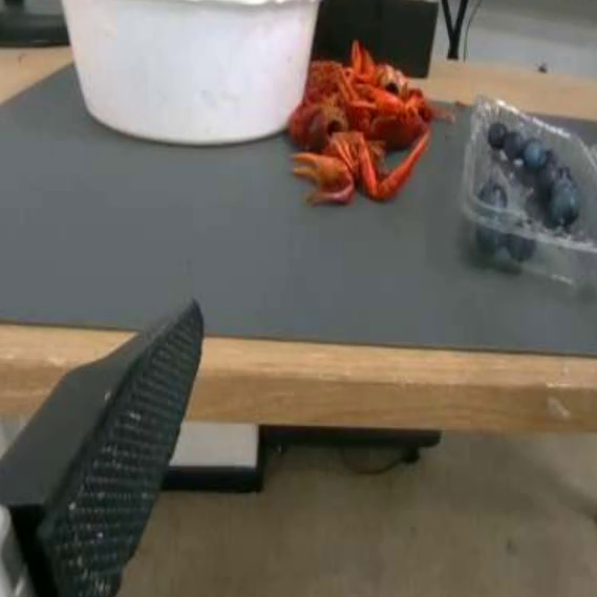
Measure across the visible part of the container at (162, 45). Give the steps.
True size ≈ 18.7 cm
Edge pixels: (69, 32), (307, 67)
Size in the image = √((307 - 69)² + (67 - 32)²) = 241 px
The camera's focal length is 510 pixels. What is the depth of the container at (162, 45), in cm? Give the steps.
Depth = focal length · true size / size in the image = 510 · 18.7 / 241 = 39.6 cm
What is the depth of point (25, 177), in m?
0.34
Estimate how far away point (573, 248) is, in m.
0.30
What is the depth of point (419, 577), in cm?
106.3
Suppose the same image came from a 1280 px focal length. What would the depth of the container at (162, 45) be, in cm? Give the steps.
Depth = focal length · true size / size in the image = 1280 · 18.7 / 241 = 99.3 cm
